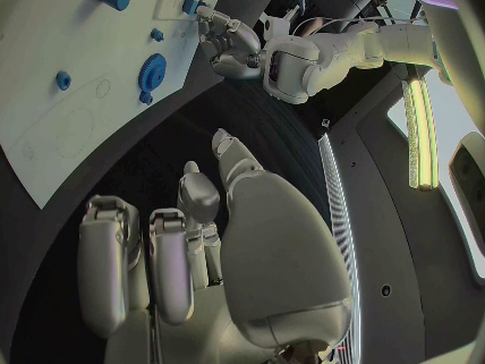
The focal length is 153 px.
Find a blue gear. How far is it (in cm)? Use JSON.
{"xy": [152, 72], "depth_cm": 20.2}
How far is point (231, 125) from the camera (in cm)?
110.7
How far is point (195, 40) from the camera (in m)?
0.268
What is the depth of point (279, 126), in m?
1.686
